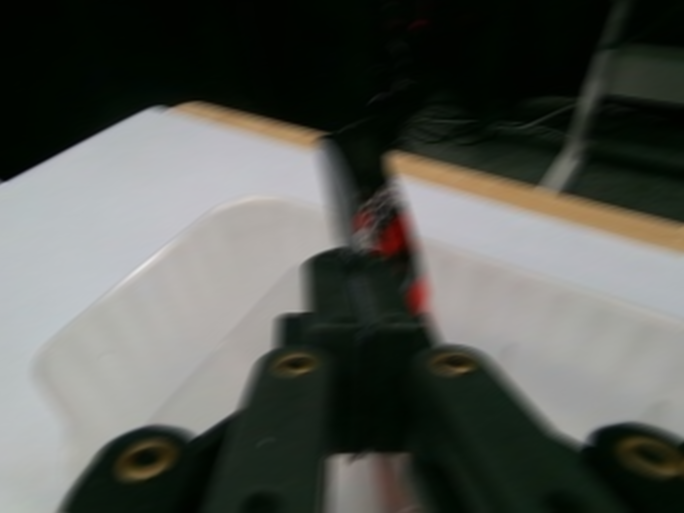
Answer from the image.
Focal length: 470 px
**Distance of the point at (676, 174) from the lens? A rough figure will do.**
about 1573 millimetres

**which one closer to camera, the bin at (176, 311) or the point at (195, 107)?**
the bin at (176, 311)

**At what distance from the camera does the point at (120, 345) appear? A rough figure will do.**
about 187 millimetres

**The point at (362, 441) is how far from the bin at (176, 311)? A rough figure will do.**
about 149 millimetres

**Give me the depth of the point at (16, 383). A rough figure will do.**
about 254 millimetres

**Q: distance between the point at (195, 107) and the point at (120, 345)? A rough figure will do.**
about 434 millimetres

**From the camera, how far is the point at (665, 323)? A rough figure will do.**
about 167 millimetres

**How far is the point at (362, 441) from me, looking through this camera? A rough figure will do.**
about 85 millimetres

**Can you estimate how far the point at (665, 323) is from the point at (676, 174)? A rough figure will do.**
about 1729 millimetres

